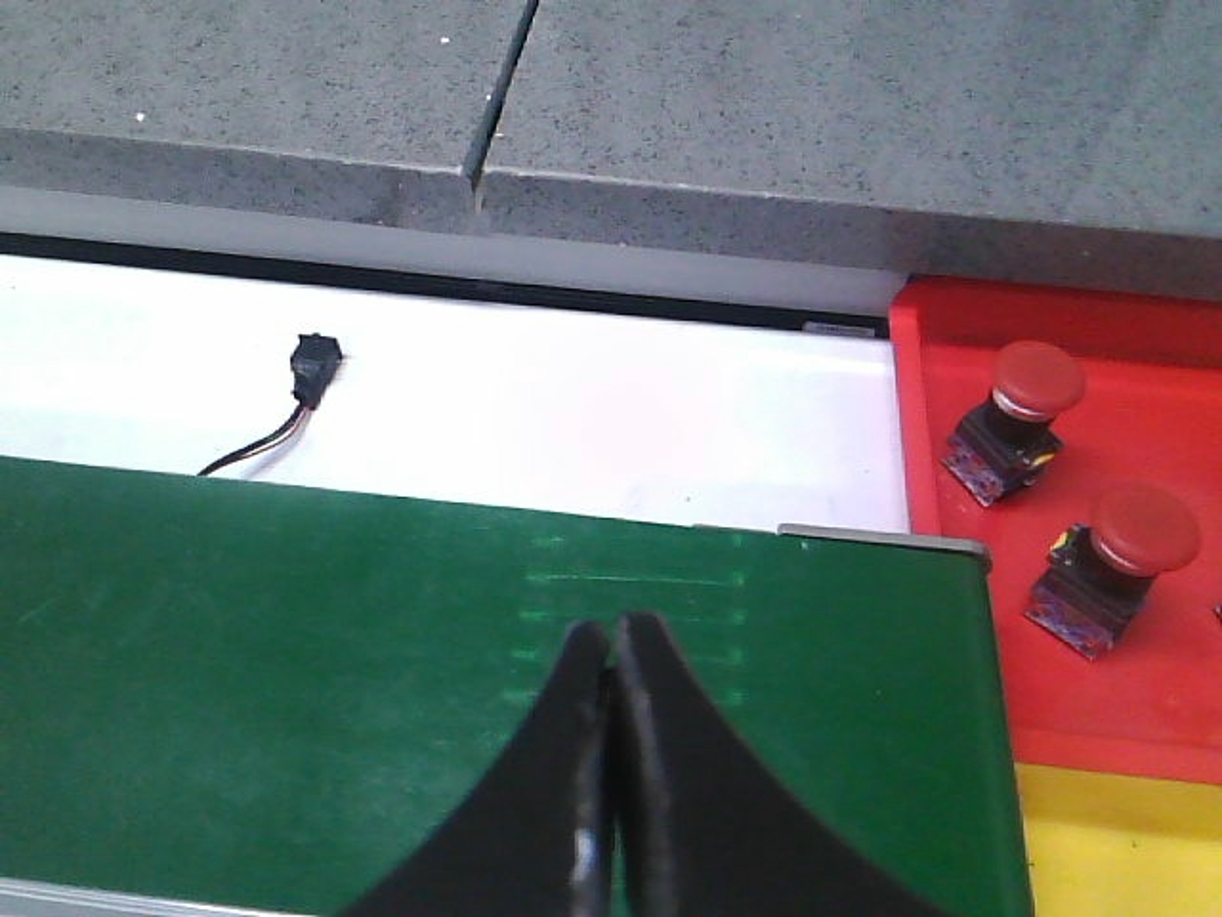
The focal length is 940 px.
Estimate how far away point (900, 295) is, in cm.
48.2
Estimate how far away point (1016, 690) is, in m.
0.389
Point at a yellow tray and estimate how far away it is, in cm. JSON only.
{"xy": [1117, 845], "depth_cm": 35.4}
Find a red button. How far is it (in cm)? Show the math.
Location: (1142, 530)
Edges: (1145, 486), (1145, 575)
Apparent size = 575 − 486 = 89 px
Physical size ≈ 3.5 cm
Distance = focal length × physical size / apparent size = 940 × 3.5 / 89 = 37.0 cm
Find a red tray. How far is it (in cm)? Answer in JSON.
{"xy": [1135, 711], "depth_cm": 38.4}
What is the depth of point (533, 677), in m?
0.320
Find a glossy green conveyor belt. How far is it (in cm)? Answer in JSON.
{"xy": [260, 679], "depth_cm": 31.8}
